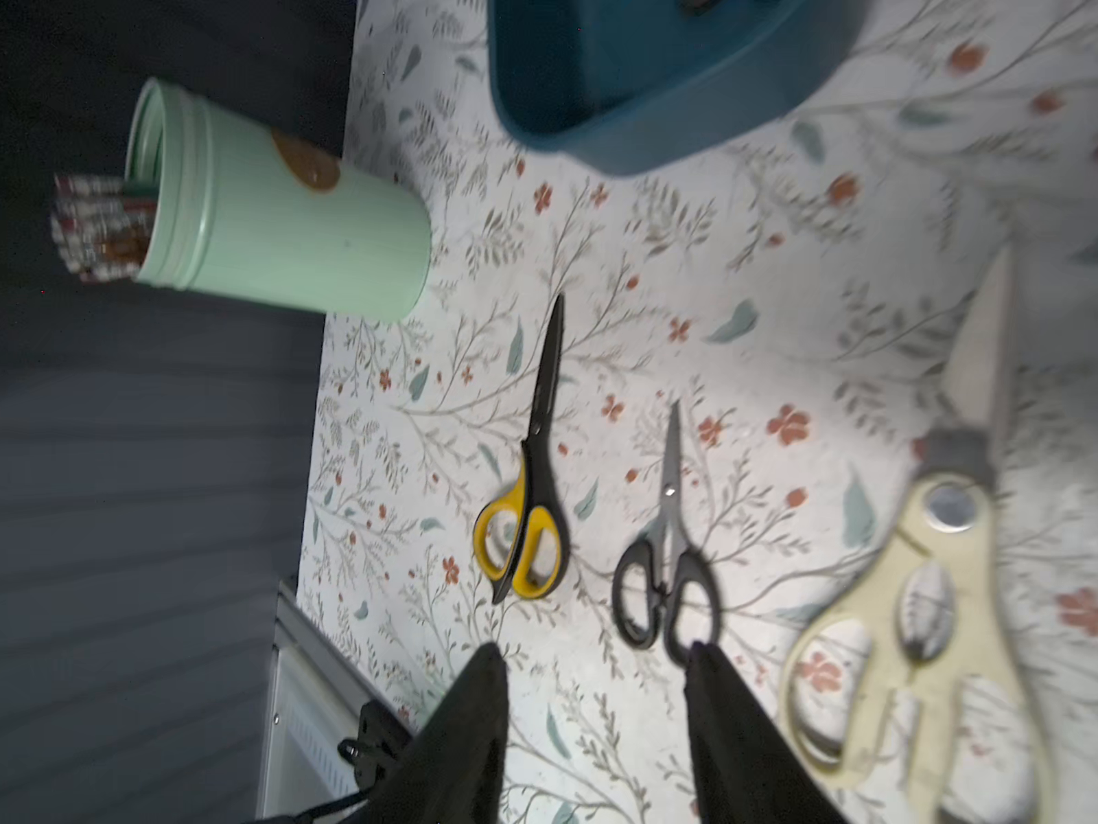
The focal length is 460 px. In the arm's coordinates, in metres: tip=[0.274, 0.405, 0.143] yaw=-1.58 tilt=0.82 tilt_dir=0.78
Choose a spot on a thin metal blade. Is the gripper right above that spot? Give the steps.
Thin metal blade: at (976, 373)
Where the gripper would land: (787, 551)
Offset right in the image ≈ 0.065 m
Offset up in the image ≈ 0.068 m
Image right, in the arm's axes = (cos(yaw), sin(yaw)) = (cos(-1.58), sin(-1.58)) = (-0.009, -1.000)
Image up, in the arm's axes = (-sin(yaw), cos(yaw)) = (1.000, -0.009)
Move = offset right · image right + offset up · image up = 0.065 · (-0.009, -1.000) + 0.068 · (1.000, -0.009) = (0.067, -0.066) m
Target = tip + move = (0.274, 0.405) + (0.067, -0.066) = (0.341, 0.339) m
Length of the move = √(0.067² + (-0.066)²) = 0.094 m
Lined up (within 0.02 m)? 0.094 ≥ 0.02, so no
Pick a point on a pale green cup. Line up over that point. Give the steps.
Pale green cup: at (281, 227)
Where the gripper would land: (787, 551)
Offset right in the image ≈ -0.265 m
Offset up in the image ≈ 0.163 m
Image right, in the arm's axes = (cos(yaw), sin(yaw)) = (cos(-1.58), sin(-1.58)) = (-0.009, -1.000)
Image up, in the arm's axes = (-sin(yaw), cos(yaw)) = (1.000, -0.009)
Move = offset right · image right + offset up · image up = -0.265 · (-0.009, -1.000) + 0.163 · (1.000, -0.009) = (0.165, 0.264) m
Target = tip + move = (0.274, 0.405) + (0.165, 0.264) = (0.439, 0.669) m
Length of the move = √(0.165² + 0.264²) = 0.311 m
Already lined up (within 0.02 m)? 0.311 ≥ 0.02, so no
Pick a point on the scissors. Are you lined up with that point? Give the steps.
Scissors: at (643, 556)
Where the gripper would land: (787, 551)
Offset right in the image ≈ -0.069 m
Offset up in the image ≈ -0.011 m
Image right, in the arm's axes = (cos(yaw), sin(yaw)) = (cos(-1.58), sin(-1.58)) = (-0.009, -1.000)
Image up, in the arm's axes = (-sin(yaw), cos(yaw)) = (1.000, -0.009)
Move = offset right · image right + offset up · image up = -0.069 · (-0.009, -1.000) + (-0.011) · (1.000, -0.009) = (-0.010, 0.069) m
Target = tip + move = (0.274, 0.405) + (-0.010, 0.069) = (0.264, 0.474) m
Length of the move = √((-0.010)² + 0.069²) = 0.070 m
Lined up (within 0.02 m)? 0.070 ≥ 0.02, so no
